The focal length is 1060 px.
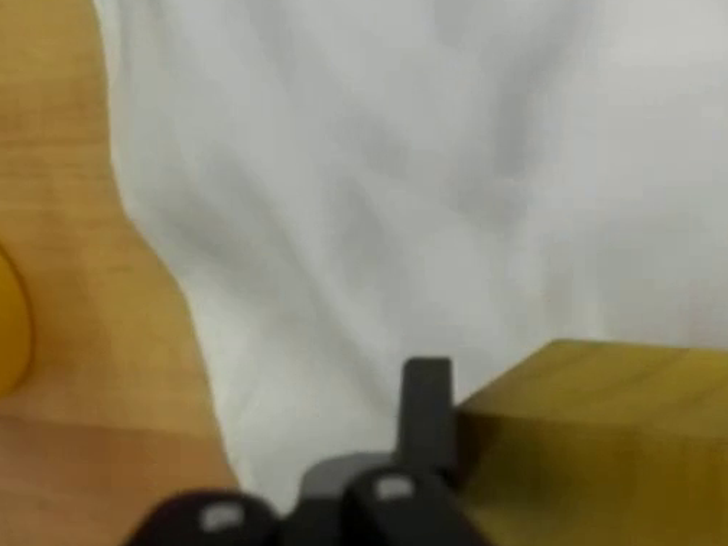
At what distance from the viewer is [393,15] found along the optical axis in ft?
0.724

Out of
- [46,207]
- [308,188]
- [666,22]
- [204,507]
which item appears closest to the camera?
[204,507]

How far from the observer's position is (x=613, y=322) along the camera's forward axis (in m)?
0.215

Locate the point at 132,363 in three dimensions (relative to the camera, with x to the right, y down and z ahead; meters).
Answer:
(-0.063, 0.025, 0.298)

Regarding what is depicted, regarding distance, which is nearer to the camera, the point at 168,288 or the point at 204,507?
the point at 204,507

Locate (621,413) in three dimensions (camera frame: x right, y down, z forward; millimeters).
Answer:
(35, 19, 142)

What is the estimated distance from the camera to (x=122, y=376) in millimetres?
302

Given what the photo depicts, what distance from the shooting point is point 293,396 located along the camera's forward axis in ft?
0.874

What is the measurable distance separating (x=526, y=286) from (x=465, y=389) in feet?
0.096

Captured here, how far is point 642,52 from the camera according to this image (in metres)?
0.198

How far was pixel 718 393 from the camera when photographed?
15.0 centimetres

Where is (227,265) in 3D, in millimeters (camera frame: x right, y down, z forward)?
(-33, -2, 266)

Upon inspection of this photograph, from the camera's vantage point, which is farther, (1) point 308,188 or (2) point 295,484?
(2) point 295,484

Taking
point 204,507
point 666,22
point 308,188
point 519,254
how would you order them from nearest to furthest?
point 204,507
point 666,22
point 519,254
point 308,188

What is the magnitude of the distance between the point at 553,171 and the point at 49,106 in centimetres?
14.5

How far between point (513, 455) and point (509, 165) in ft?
0.290

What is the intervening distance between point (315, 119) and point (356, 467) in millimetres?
109

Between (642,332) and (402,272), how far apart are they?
0.056 metres

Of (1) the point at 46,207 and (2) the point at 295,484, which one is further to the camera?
(1) the point at 46,207

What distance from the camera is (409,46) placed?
0.221m

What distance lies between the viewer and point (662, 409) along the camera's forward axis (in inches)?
5.69

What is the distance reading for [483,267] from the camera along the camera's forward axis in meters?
0.226

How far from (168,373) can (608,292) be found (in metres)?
0.132
